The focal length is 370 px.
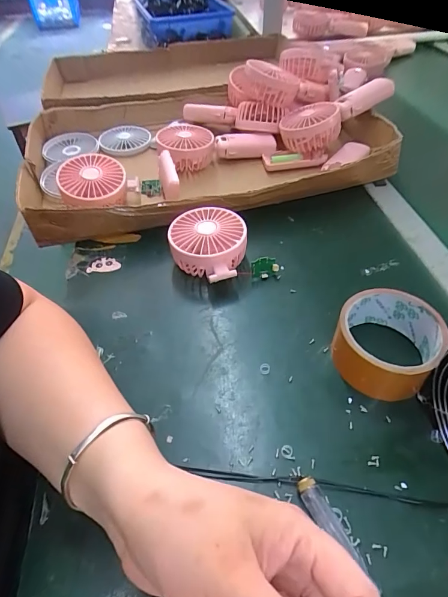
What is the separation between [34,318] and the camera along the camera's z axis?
0.309 m

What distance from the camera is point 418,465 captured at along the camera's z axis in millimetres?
286

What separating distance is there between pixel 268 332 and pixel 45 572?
0.831ft

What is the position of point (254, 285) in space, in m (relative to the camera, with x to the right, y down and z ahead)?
(0.034, -0.015, 0.421)

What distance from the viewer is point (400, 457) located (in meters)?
0.290

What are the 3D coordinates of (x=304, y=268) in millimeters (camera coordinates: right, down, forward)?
(94, -35, 432)

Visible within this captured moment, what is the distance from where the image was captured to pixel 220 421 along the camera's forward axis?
31.7 cm

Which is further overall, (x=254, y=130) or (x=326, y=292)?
(x=254, y=130)

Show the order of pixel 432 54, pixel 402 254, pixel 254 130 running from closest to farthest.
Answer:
pixel 402 254
pixel 254 130
pixel 432 54

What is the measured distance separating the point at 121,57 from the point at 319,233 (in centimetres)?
61.0

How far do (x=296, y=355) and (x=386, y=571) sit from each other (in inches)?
6.75

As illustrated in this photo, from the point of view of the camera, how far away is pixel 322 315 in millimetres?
385

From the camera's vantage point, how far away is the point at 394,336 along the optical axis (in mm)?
368

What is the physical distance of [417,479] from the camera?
27.8 centimetres

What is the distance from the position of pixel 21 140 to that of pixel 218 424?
52.00 inches

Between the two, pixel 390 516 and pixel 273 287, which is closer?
pixel 390 516

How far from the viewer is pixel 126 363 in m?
0.355

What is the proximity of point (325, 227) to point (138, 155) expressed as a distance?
334mm

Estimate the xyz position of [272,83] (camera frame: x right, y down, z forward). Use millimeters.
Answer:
(74, -324, 559)

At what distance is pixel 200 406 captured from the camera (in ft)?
1.073

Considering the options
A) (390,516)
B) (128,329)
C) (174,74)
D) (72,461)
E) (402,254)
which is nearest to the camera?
(72,461)

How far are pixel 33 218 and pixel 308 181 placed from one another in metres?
0.344

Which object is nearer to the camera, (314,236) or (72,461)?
(72,461)
